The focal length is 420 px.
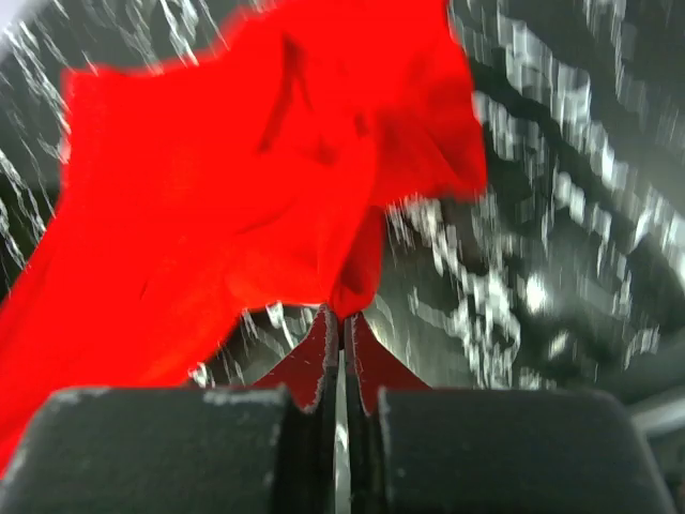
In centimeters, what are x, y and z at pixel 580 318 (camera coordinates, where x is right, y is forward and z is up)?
(18.1, 32.3, -4.4)

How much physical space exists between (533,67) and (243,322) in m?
0.354

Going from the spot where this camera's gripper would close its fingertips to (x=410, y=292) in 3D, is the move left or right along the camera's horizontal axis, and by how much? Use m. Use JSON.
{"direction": "right", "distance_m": 0.058}

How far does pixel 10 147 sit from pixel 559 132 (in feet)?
2.245

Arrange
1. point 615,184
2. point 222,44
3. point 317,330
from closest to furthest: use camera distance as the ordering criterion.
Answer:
1. point 317,330
2. point 615,184
3. point 222,44

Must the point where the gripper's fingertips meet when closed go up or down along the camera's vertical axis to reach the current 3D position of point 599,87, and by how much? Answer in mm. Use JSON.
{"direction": "up", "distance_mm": 149}

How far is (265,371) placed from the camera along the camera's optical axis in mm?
435

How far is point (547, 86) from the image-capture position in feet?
1.056

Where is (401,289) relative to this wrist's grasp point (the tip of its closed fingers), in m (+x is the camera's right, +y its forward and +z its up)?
(0.051, 0.227, -0.006)

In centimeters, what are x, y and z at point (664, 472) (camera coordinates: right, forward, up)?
(22.4, 29.3, -14.9)

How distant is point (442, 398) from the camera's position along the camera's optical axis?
1.33 inches

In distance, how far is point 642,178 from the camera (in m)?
0.301

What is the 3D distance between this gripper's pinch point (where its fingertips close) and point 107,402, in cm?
11.7

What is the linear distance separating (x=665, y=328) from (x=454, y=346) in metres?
0.153

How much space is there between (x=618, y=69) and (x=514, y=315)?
0.198m

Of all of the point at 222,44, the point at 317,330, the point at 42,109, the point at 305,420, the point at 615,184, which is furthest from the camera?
the point at 42,109

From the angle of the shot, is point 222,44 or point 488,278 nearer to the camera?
point 488,278

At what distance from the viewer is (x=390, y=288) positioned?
380mm

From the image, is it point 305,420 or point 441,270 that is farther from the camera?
point 441,270

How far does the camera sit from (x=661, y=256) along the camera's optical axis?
11.81 inches

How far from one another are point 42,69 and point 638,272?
70.7cm

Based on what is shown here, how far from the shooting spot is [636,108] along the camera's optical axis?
300mm

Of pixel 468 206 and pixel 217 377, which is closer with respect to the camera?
pixel 468 206

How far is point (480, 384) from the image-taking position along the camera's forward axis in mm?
355

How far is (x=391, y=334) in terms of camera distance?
1.254 ft

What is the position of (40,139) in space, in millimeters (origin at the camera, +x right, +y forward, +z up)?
(-408, 551, 162)

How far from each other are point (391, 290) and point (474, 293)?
0.239ft
